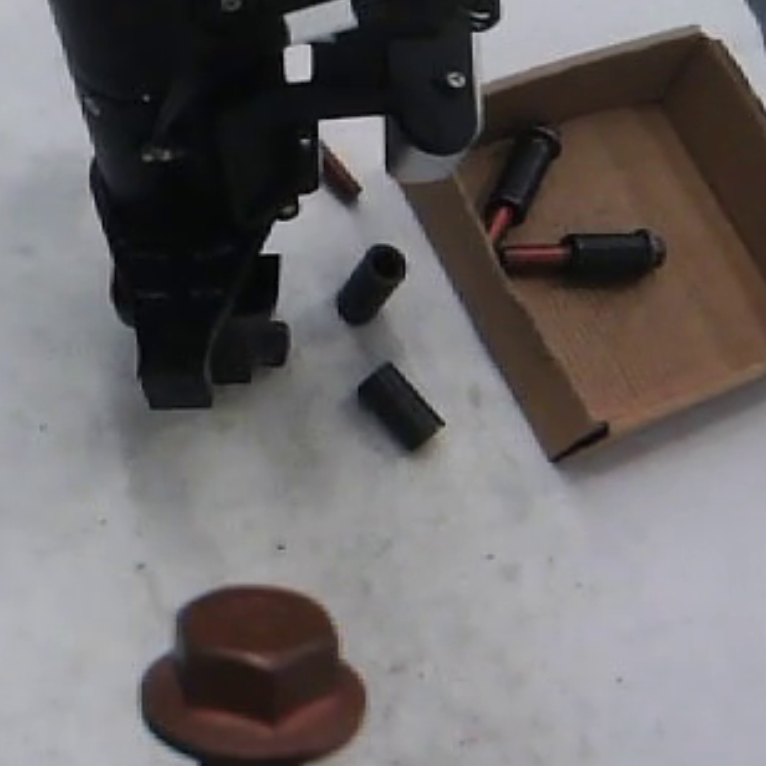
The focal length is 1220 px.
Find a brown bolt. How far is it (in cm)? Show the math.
Location: (254, 692)
Edge pixels: (145, 677), (356, 677)
Apparent span = 356 − 145 = 211 px
Actual span ≈ 1.9 cm
Distance from the camera = focal length × actual span / apparent span = 1220 × 1.9 / 211 = 11.0 cm
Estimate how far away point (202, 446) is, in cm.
45.9
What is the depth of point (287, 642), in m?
0.104
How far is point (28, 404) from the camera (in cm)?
44.6
